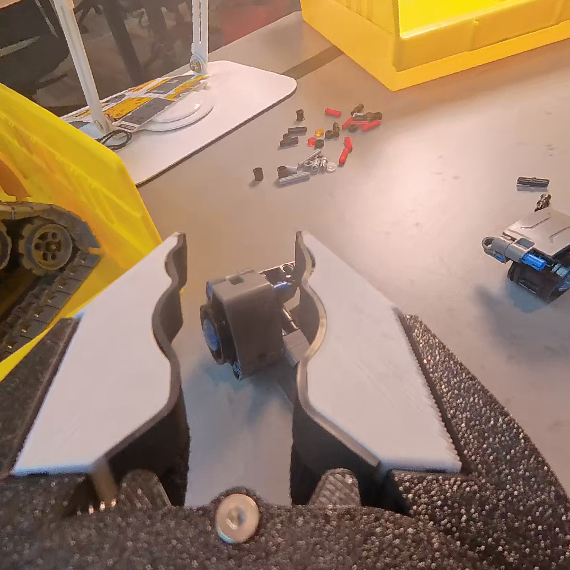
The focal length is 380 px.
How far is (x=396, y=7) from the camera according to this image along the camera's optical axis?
29.7cm

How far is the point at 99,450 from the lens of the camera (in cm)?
6.2

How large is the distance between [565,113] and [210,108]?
29.9 cm

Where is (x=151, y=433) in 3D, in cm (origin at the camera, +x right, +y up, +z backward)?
(-2.4, -2.6, -6.6)

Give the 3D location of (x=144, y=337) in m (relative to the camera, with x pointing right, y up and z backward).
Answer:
(-0.033, -0.012, -0.085)

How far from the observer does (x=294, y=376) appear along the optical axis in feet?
0.63

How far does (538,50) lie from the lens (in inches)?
14.52

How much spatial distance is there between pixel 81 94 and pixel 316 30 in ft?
6.98

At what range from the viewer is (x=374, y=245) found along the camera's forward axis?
24.4 cm

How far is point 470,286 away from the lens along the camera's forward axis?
0.22m

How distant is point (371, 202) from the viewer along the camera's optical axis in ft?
0.88

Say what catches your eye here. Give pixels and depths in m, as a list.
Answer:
- grey block assembly (249, 324): 0.173 m

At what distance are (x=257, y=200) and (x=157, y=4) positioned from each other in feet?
6.56

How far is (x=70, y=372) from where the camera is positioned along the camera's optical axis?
0.07 m
